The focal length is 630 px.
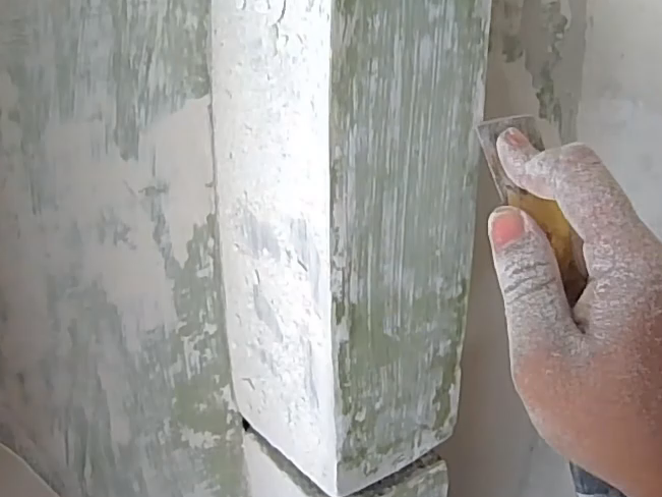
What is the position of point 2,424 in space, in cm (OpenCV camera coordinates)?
(-14.8, 7.8, 24.4)

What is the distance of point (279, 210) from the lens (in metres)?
0.23

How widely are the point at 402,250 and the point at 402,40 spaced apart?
3.06 inches

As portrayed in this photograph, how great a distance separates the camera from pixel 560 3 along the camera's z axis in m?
0.37

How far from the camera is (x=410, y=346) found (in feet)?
0.83

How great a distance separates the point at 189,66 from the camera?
0.810 feet

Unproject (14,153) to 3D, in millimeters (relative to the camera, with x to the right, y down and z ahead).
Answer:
(-122, -35, 216)

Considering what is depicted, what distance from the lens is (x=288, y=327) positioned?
250mm

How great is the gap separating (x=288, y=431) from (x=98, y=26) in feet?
0.63

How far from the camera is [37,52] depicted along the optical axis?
208 millimetres

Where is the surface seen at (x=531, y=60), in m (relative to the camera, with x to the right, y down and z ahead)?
(0.127, -0.121, 0.374)

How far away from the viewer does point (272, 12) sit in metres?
0.21

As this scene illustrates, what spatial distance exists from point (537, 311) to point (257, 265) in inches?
4.55

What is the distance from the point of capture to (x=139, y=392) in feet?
0.93

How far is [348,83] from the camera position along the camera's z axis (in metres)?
0.19
